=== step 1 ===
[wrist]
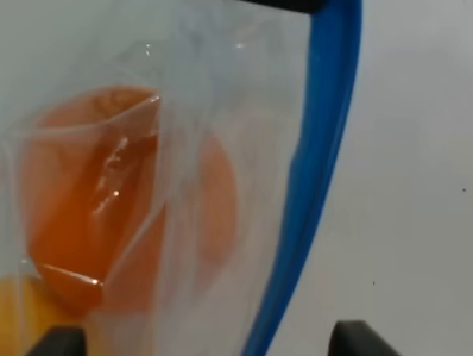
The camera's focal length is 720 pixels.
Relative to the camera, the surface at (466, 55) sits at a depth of 28.4 cm.
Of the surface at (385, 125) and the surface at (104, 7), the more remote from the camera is the surface at (104, 7).
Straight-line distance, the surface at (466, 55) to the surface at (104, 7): 19.6 cm.
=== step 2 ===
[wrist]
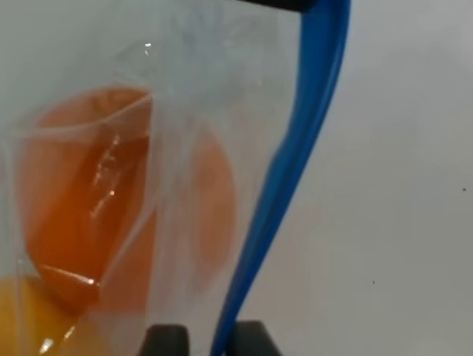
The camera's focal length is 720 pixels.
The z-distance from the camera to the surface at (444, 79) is 28.5 cm.
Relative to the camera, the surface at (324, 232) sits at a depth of 28.3 cm.
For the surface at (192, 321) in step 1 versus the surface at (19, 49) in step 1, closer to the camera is the surface at (192, 321) in step 1.
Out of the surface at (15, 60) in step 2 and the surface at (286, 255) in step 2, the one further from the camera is the surface at (15, 60) in step 2.
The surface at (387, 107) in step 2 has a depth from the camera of 29.1 cm.
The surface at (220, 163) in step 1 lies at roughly 31.1 cm from the camera.
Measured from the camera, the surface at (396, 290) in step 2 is 26.2 cm away.
